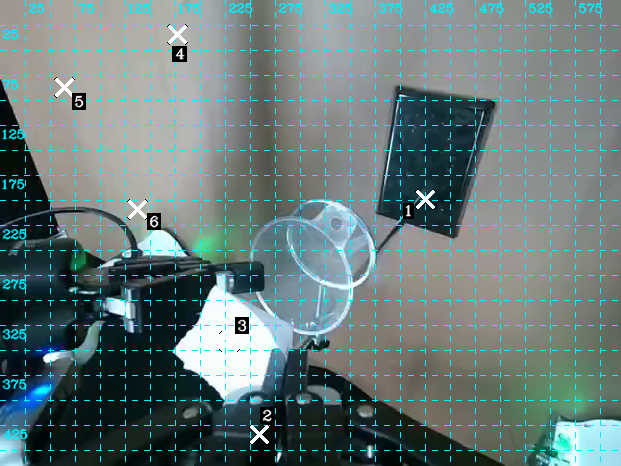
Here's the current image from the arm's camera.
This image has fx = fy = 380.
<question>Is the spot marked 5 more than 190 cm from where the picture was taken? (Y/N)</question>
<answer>N</answer>
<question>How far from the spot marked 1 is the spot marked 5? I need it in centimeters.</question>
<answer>97.2 cm</answer>
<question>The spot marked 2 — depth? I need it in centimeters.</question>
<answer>9.3 cm</answer>
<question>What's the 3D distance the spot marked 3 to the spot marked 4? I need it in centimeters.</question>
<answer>71.4 cm</answer>
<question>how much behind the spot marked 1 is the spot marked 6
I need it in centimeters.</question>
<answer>47.9 cm</answer>
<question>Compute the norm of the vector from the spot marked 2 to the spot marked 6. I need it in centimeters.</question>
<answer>107.9 cm</answer>
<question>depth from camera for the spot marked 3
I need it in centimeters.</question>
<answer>17.2 cm</answer>
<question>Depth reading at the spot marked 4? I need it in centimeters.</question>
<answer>70.3 cm</answer>
